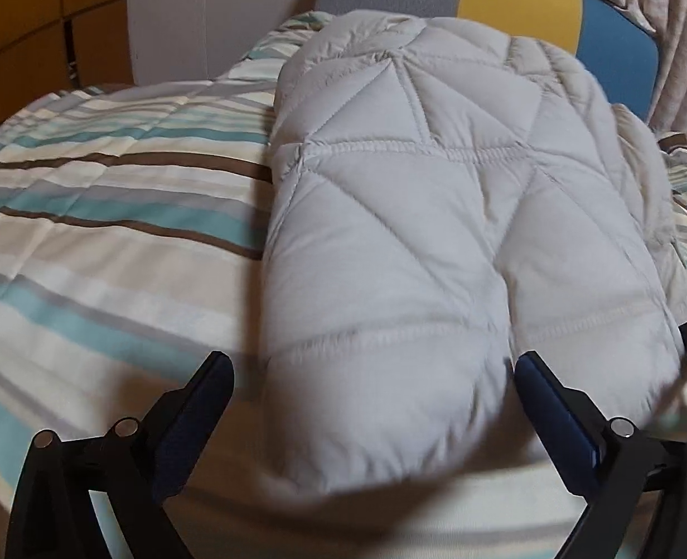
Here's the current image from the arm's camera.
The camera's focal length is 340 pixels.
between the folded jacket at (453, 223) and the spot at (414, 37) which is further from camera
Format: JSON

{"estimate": "spot at (414, 37)"}

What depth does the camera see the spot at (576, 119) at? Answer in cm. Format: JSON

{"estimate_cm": 14.9}

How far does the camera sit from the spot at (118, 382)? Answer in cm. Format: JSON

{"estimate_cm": 14.8}

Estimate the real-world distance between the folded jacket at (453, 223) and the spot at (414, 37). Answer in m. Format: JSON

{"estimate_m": 0.156}

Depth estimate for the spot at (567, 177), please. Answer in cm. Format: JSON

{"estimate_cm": 11.8}

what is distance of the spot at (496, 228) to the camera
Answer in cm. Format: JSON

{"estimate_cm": 11.1}

